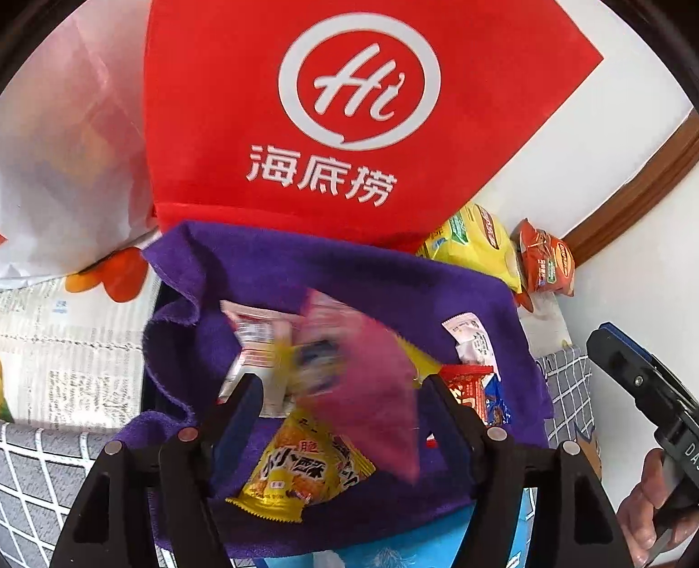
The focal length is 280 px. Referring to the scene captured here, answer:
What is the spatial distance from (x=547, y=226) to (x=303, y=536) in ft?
1.916

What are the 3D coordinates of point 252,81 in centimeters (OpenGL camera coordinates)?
(-4.6, 10.1, -10.5)

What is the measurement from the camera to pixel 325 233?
211mm

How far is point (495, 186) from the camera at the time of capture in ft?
1.110

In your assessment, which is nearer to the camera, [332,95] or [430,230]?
[332,95]

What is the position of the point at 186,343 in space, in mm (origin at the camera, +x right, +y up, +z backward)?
(-92, -32, -136)

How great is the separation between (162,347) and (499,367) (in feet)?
0.963

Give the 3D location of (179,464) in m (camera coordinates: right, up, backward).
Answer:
(-0.045, -0.047, -0.052)

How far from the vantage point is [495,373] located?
238 millimetres

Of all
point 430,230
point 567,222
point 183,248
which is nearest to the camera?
point 183,248

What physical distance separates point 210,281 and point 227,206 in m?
0.053

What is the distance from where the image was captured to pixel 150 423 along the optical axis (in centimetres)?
10.0

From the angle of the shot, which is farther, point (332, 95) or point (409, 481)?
point (409, 481)

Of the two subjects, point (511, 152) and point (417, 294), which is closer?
point (511, 152)

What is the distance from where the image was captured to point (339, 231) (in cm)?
21.1

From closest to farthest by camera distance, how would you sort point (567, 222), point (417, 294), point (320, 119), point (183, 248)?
point (320, 119), point (183, 248), point (417, 294), point (567, 222)

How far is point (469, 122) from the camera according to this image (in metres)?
0.136

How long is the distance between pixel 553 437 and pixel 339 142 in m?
0.393

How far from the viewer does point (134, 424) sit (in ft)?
0.306

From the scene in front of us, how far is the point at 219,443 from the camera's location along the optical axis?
0.210 ft

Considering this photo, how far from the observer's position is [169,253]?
5.95 inches

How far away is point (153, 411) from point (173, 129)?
15.0 centimetres

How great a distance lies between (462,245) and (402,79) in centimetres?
19.7
